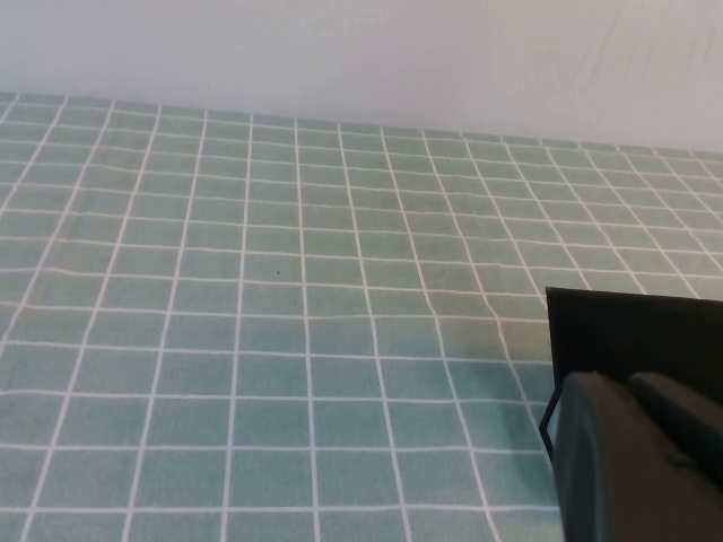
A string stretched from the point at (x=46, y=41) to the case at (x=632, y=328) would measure 61.9 cm.
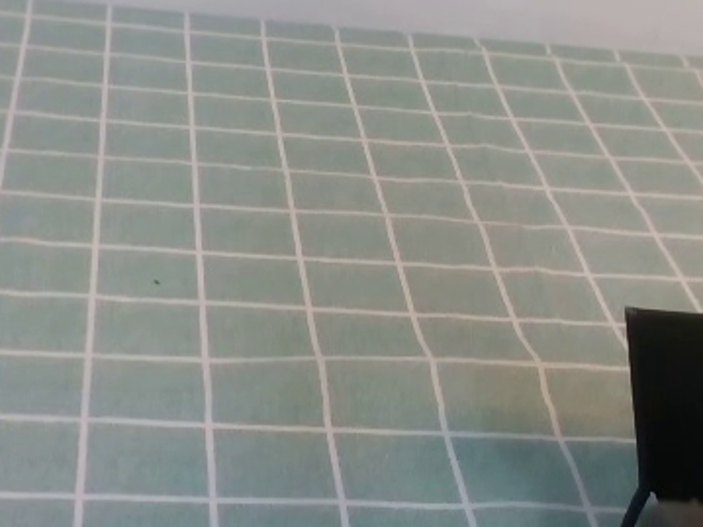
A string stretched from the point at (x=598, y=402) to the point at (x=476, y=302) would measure 7.7 cm.
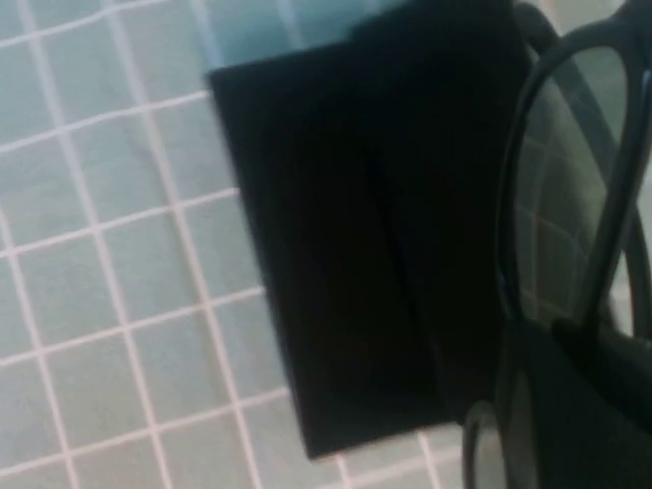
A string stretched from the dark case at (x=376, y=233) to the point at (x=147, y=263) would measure 10.5 cm.
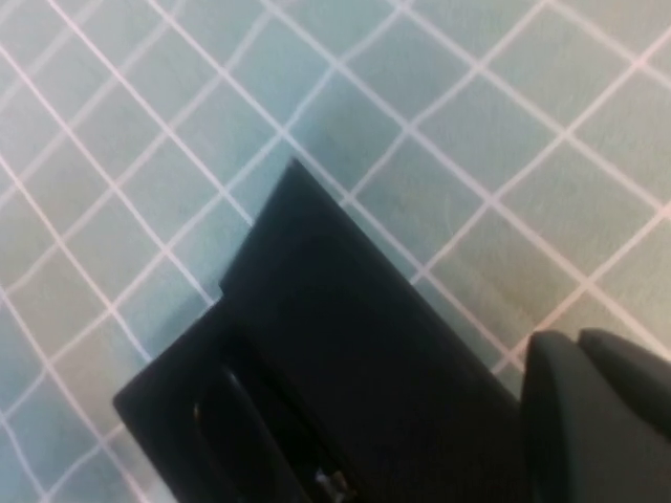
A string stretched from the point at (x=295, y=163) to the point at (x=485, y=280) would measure 9.8 cm.
